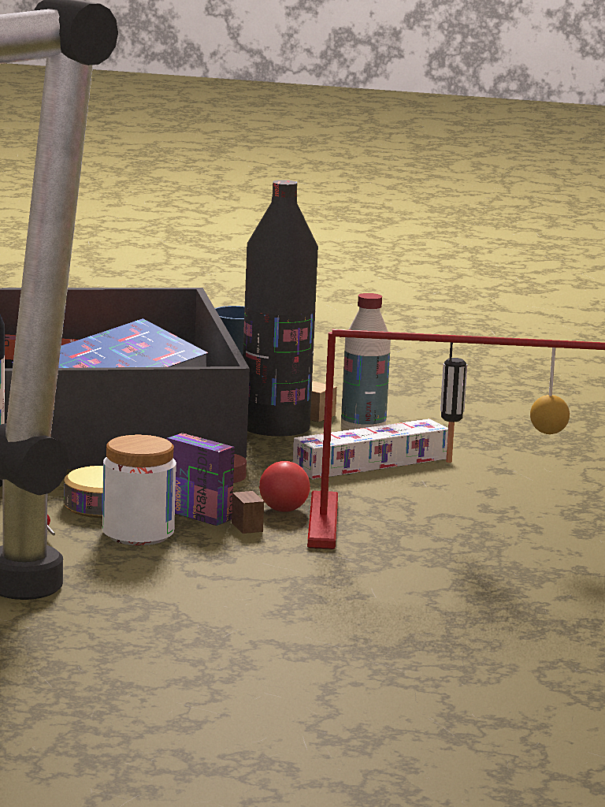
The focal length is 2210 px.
How wide is the ball seen at (550, 414) where the fingers would close on it? (Unit: meters) Return JSON.
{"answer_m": 0.04}
How wide is the jar seen at (139, 490) where the fingers would close on it? (Unit: meters) Return JSON.
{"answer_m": 0.08}
What distance separates the ball seen at (550, 414) from the camera? (Unit: meters) Return JSON.
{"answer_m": 2.37}
What's the distance to the jar seen at (139, 490) from the camera position? (Unit: meters) Return JSON.
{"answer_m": 2.32}
From end to end, how long is the jar seen at (139, 490)? (Unit: meters) Return JSON.
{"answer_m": 0.12}
